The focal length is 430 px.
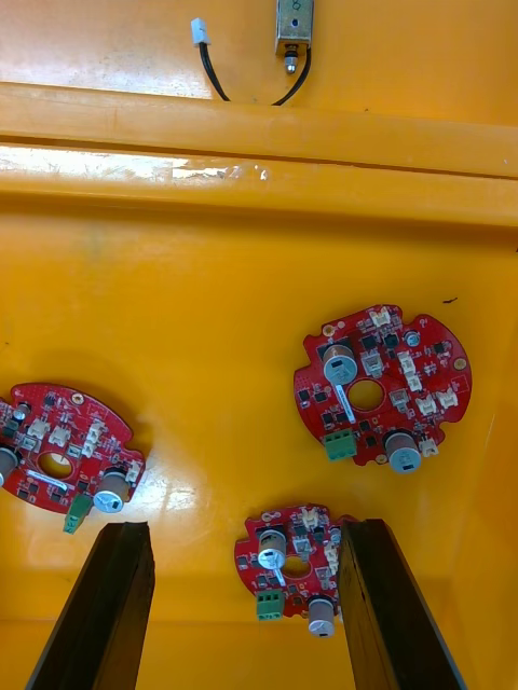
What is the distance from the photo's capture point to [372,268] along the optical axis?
0.703 feet

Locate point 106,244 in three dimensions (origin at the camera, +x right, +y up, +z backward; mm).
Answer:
(-70, 44, -207)

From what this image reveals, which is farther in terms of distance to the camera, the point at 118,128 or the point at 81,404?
the point at 81,404

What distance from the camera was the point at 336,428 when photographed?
0.237m

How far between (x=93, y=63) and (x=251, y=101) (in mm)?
72

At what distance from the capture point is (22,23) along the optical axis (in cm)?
18.0

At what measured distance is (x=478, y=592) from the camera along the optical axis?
0.830 feet

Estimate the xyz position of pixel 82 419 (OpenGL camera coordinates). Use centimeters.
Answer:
(-8.8, -4.5, -22.3)

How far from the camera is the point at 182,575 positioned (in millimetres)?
272

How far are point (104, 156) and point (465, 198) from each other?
4.79 inches

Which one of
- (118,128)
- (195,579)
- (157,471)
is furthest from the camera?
(195,579)

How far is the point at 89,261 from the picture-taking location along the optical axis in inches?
8.25

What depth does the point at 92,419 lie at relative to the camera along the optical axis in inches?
8.78

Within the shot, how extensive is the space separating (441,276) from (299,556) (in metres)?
0.184

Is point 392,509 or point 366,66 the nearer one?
point 366,66

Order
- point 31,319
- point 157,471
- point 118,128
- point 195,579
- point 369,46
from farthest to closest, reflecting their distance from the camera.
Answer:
point 195,579
point 157,471
point 31,319
point 369,46
point 118,128

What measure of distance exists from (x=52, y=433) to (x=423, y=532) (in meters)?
0.231

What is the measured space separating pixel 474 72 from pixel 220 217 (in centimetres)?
13.2

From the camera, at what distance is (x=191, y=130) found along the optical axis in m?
0.136

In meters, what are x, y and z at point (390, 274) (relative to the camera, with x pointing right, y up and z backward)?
(0.072, 0.031, -0.215)

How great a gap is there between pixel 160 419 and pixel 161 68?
17.4 centimetres

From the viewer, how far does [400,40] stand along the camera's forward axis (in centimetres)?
18.5

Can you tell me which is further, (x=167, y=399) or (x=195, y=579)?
(x=195, y=579)
